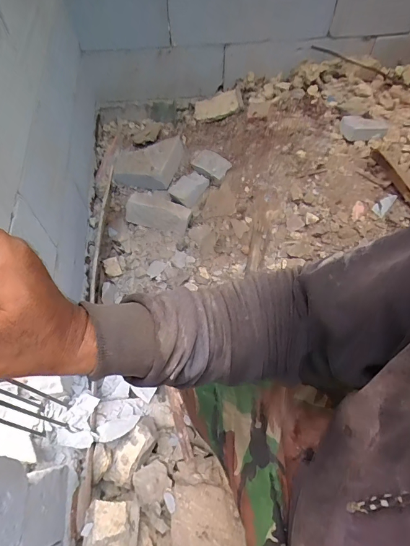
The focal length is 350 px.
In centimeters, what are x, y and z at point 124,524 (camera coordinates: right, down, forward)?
(-14.4, 45.2, 62.3)

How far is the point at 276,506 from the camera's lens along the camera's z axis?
412mm

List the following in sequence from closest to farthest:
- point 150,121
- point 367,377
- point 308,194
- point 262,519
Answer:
point 367,377 → point 262,519 → point 308,194 → point 150,121

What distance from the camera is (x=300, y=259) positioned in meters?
1.034

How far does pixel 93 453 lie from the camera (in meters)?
0.776

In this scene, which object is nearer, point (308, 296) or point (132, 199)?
point (308, 296)

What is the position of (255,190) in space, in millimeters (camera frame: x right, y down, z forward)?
(162, -265, 1112)

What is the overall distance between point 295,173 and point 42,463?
102.9cm

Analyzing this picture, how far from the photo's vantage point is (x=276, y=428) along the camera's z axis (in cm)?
44.8

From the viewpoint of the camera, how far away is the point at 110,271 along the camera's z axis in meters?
1.087

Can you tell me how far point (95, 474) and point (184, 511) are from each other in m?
0.214

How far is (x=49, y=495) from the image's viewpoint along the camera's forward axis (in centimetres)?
66.9

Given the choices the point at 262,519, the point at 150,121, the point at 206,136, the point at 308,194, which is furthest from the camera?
the point at 150,121

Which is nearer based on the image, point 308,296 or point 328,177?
point 308,296

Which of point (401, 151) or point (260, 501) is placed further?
point (401, 151)

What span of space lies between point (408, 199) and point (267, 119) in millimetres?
539

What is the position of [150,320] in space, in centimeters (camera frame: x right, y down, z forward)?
(-4.4, 3.8, 27.9)

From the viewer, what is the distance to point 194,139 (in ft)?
4.292

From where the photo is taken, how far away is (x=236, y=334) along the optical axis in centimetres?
30.9

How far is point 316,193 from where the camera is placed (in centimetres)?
108.7

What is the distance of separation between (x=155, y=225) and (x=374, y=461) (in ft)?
3.108

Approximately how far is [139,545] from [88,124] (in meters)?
1.313

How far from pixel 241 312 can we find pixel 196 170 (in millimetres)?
965
